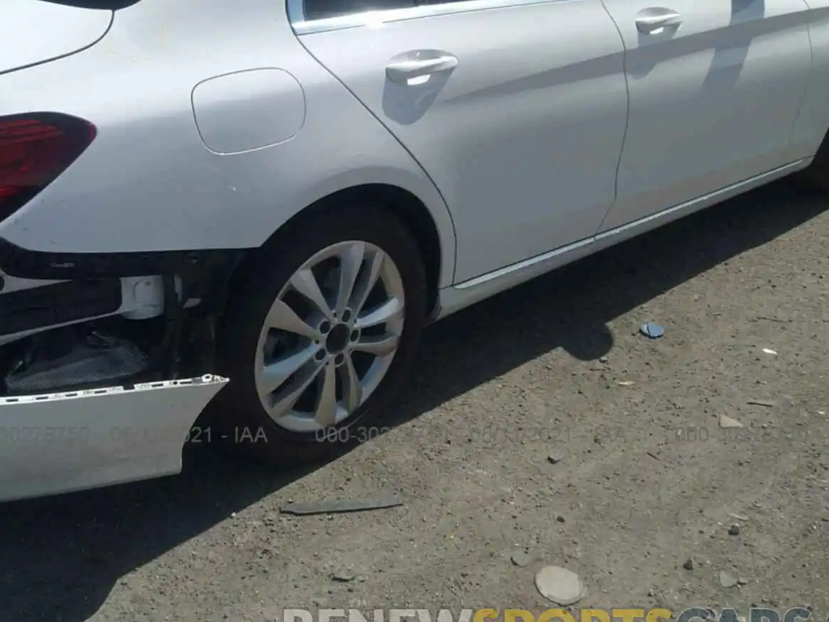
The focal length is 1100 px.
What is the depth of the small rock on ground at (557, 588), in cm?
281.2
